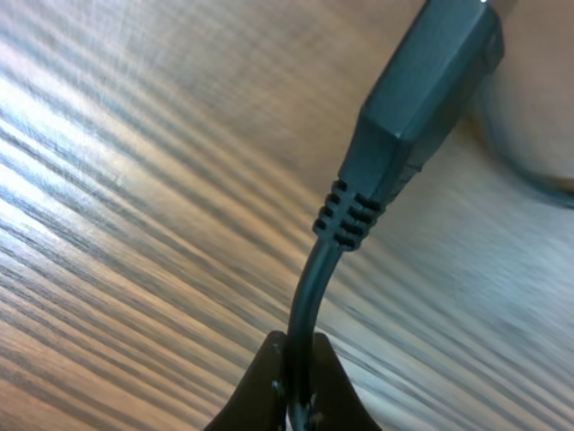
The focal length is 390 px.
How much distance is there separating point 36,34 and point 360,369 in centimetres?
13.0

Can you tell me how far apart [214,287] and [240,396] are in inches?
2.18

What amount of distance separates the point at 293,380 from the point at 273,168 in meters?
0.05

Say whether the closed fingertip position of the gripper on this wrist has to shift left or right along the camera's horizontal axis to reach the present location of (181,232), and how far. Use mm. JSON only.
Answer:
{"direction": "left", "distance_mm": 32}

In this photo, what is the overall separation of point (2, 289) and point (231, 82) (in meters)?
0.09

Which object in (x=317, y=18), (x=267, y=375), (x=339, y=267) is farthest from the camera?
(x=339, y=267)

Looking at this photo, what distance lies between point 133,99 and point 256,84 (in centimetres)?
3.1

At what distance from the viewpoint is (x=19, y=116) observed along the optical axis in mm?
99

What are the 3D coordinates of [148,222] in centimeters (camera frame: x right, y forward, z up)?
(-3.8, 10.9, -0.2)

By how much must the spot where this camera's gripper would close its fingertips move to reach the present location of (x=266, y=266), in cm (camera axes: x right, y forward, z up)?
(-0.8, 1.8, 1.9)

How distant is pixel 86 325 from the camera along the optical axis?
0.12m

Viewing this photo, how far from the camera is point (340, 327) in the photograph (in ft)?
0.40

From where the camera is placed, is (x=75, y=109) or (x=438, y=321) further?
(x=438, y=321)

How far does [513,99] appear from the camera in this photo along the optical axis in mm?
96

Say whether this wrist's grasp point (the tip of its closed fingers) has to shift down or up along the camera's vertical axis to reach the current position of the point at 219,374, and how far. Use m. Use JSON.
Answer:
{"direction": "down", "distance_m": 0.018}

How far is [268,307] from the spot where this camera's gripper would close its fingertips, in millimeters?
25

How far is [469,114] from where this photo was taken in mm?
97

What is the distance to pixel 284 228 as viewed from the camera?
10.9cm

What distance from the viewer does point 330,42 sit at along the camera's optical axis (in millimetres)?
92

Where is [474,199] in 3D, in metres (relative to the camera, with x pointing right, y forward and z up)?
(0.052, 0.105, 0.004)

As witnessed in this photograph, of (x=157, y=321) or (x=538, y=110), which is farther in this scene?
(x=157, y=321)

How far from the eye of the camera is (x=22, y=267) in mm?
115

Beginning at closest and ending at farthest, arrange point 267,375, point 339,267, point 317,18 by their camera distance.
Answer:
point 267,375
point 317,18
point 339,267

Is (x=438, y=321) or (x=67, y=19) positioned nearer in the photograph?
(x=67, y=19)

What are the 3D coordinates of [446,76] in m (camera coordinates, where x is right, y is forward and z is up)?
(0.026, 0.061, 0.022)

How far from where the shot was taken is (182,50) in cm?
9.3

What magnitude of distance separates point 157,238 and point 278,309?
0.136 ft
